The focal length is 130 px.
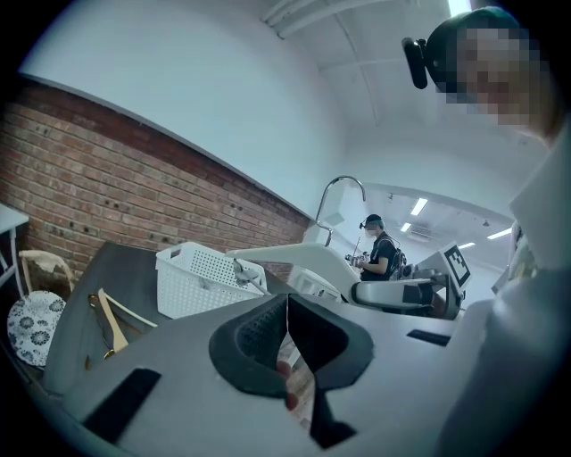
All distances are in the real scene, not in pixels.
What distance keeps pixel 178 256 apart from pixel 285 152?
1.058 metres

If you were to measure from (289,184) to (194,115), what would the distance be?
0.888m

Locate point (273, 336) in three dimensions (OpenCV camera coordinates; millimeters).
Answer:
(-9, 80, 82)

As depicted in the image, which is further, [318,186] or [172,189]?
[318,186]

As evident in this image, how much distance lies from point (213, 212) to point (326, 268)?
94.2 cm

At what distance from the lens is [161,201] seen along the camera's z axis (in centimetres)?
62.2

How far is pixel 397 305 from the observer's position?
0.353ft

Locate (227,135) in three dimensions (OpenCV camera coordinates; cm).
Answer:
(-35.7, -56.7, 69.1)

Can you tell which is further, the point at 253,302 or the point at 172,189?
the point at 172,189

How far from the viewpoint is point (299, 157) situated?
1201 mm

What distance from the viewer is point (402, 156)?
135.7cm

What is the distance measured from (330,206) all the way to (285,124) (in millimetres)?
1132

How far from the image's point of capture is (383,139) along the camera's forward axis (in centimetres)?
155.3

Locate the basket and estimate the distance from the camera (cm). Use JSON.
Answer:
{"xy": [206, 280], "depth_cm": 32.7}

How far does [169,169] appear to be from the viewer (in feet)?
2.000

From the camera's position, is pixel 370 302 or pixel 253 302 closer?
pixel 253 302

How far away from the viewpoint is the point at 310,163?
1336 millimetres

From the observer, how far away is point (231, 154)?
2.463ft
